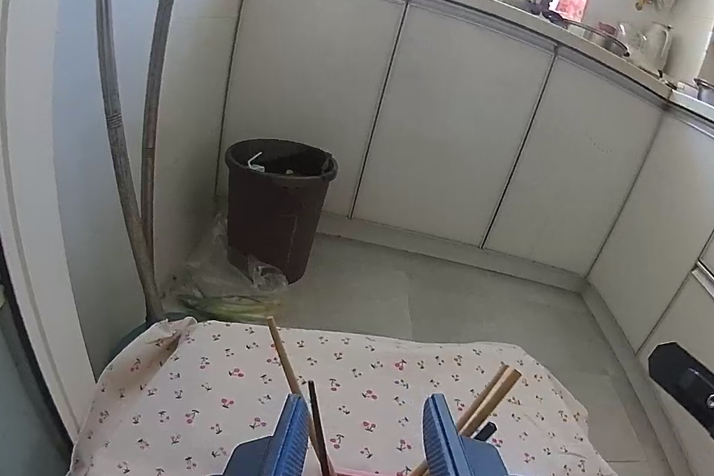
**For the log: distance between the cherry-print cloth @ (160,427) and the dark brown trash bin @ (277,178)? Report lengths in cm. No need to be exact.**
59cm

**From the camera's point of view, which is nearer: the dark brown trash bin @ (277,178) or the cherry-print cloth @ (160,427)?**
The cherry-print cloth

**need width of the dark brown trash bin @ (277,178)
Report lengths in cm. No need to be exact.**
21cm

